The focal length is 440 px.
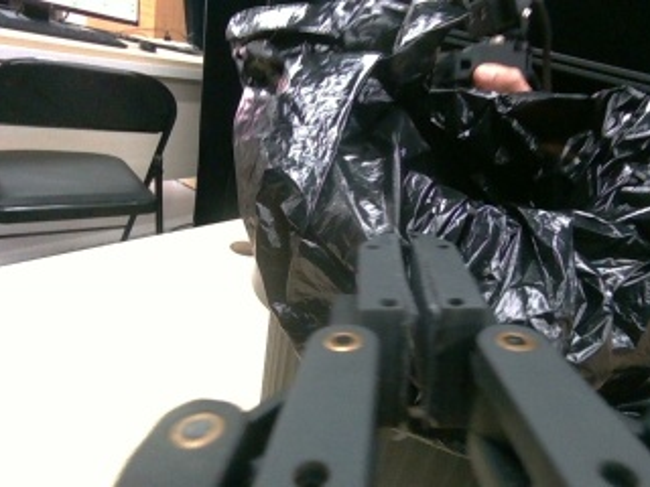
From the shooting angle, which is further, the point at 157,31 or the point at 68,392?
the point at 157,31

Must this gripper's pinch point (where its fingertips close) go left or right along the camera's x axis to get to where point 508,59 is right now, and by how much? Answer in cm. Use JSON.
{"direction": "right", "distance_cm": 12.5}

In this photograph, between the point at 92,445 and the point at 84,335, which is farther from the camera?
the point at 84,335

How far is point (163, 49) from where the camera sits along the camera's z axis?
183.2 centimetres

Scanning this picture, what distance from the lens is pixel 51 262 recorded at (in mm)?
531

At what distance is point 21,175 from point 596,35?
60.72 inches

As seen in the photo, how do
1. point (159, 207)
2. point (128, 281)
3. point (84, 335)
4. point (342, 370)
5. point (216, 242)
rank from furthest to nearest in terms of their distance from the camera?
point (159, 207) > point (216, 242) > point (128, 281) > point (84, 335) > point (342, 370)

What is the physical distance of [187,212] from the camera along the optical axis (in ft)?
6.94

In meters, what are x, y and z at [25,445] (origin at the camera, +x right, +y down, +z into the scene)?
(-0.209, 0.142, 0.326)

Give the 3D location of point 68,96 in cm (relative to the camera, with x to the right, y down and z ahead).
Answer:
(-59.3, -34.2, 107.0)

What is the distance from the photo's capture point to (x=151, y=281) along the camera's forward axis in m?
0.54

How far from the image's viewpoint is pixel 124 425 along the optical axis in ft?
1.16

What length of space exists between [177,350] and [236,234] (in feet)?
0.91

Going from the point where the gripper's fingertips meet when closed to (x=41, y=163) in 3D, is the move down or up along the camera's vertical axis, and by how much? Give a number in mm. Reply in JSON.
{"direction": "up", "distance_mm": 240}

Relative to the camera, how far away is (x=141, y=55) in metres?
1.60

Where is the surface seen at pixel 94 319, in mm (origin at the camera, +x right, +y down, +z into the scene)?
(-228, 76, 457)

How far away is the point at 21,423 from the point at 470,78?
1.383ft

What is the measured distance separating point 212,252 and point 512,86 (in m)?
0.44

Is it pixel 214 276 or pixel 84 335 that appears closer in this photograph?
pixel 84 335

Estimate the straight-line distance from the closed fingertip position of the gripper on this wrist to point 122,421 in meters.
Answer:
0.33

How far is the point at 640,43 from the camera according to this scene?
3.244 ft

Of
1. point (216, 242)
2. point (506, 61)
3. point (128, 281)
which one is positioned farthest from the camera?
point (216, 242)

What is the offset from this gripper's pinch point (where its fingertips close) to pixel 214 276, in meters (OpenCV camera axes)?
(-0.158, 0.035, 0.459)

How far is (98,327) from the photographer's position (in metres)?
0.45

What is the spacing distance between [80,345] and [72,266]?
0.14 m

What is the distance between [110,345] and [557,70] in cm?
117.0

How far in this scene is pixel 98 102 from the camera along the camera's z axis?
3.658 ft
